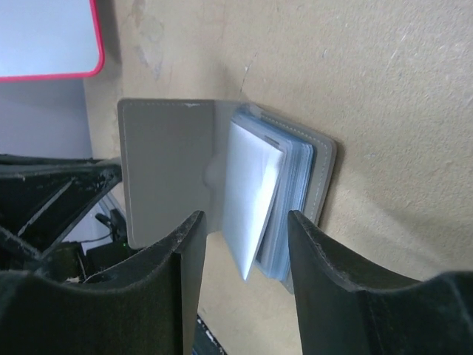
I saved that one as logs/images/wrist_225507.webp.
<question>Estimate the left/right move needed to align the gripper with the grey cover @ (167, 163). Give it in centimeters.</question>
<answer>5.4 cm to the left</answer>
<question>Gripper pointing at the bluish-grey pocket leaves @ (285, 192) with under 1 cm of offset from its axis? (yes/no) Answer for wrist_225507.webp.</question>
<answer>no</answer>
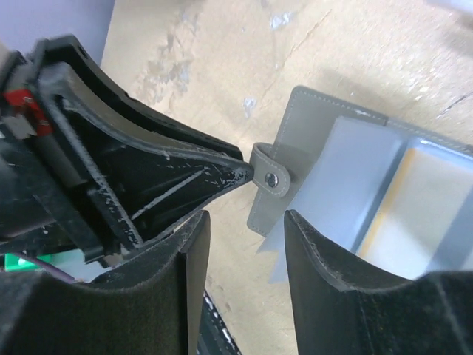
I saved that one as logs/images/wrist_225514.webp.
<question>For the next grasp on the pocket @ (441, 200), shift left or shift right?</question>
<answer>right</answer>
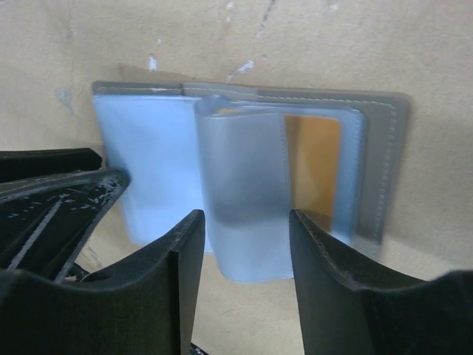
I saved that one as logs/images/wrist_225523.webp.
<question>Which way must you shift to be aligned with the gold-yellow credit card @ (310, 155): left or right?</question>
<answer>right</answer>
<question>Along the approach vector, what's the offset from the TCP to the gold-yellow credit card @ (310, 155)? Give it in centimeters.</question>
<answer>1.5 cm</answer>
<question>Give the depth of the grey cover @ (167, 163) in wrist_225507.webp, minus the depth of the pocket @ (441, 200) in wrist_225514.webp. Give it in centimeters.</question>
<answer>5.8 cm</answer>
